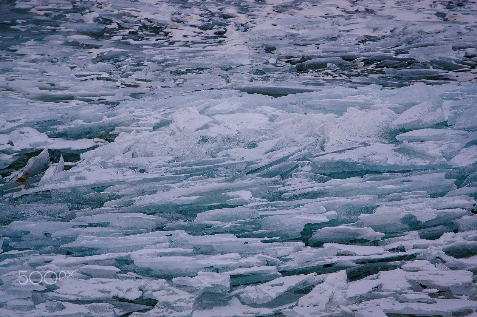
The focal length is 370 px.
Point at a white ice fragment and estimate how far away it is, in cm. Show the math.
Location: (271, 288)
Opposite edges: (241, 298), (315, 274)
Apparent size = sqrt((315 - 241)^2 + (298 - 274)^2) = 78 px
Real size: about 40.0 cm
Distance = focal length * real size / apparent size = 370 * 40.0 / 78 = 189.7 cm
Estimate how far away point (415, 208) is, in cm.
225.4
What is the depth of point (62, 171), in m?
2.64
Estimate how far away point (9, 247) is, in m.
2.21
